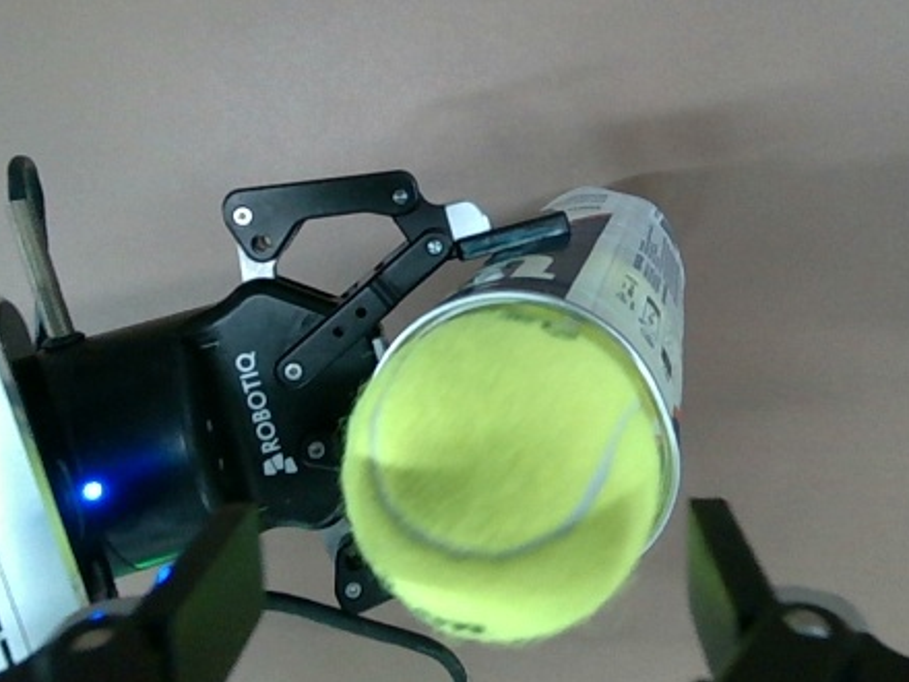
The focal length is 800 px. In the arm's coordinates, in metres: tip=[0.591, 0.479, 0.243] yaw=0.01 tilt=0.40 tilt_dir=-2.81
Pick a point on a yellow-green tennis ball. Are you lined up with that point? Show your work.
Yellow-green tennis ball: pixel (503, 474)
Going straight down, the gripper lands at: (474, 521)
Error right in the image ≈ 0.007 m
Error up in the image ≈ 0.013 m
Image right, in the arm's axes = (cos(yaw), sin(yaw)) = (cos(0.01), sin(0.01)) = (1.000, 0.010)
Image up, in the arm's axes = (-sin(yaw), cos(yaw)) = (-0.010, 1.000)
Move = error right × image right + error up × image up = 0.007 × (1.000, 0.010) + 0.013 × (-0.010, 1.000) = (0.007, 0.013) m
Goal = tip + move = (0.591, 0.479) + (0.007, 0.013) = (0.598, 0.492) m
Distance to move = √(0.007² + 0.013²) = 0.015 m
Lined up (within 0.02 m)? 0.015 < 0.02, so yes
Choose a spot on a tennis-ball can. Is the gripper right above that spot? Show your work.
Tennis-ball can: pixel (612, 280)
Going straight down, the gripper lands at: (474, 521)
Error right in the image ≈ 0.008 m
Error up in the image ≈ 0.031 m
Image right, in the arm's axes = (cos(yaw), sin(yaw)) = (cos(0.01), sin(0.01)) = (1.000, 0.010)
Image up, in the arm's axes = (-sin(yaw), cos(yaw)) = (-0.010, 1.000)
Move = error right × image right + error up × image up = 0.008 × (1.000, 0.010) + 0.031 × (-0.010, 1.000) = (0.008, 0.031) m
Goal = tip + move = (0.591, 0.479) + (0.008, 0.031) = (0.599, 0.510) m
Distance to move = √(0.008² + 0.031²) = 0.032 m
Lined up (within 0.02 m)? 0.032 ≥ 0.02, so no
